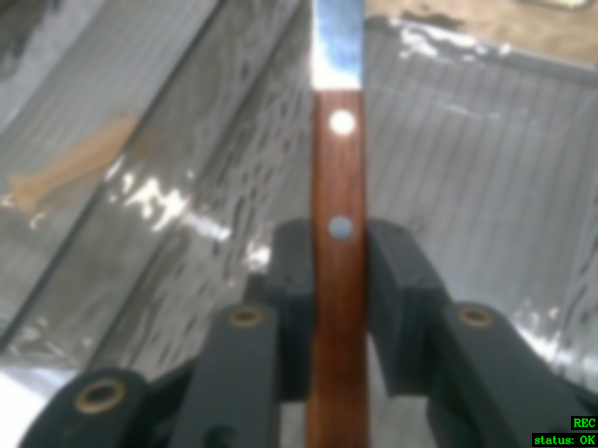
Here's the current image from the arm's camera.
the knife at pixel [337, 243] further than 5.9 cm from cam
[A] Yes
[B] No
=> A
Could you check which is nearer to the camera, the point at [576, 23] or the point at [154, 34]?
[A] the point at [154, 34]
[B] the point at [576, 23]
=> B
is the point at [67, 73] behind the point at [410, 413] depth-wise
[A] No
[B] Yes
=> B
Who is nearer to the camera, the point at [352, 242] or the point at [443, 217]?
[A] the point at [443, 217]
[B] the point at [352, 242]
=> B
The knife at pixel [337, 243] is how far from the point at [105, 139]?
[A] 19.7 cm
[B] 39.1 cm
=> A
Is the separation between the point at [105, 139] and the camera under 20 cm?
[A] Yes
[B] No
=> B
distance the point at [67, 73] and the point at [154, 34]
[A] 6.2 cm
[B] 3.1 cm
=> A
